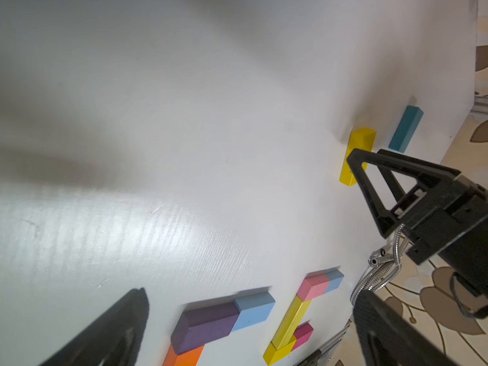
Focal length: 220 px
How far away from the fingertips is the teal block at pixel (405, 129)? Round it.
0.32 m
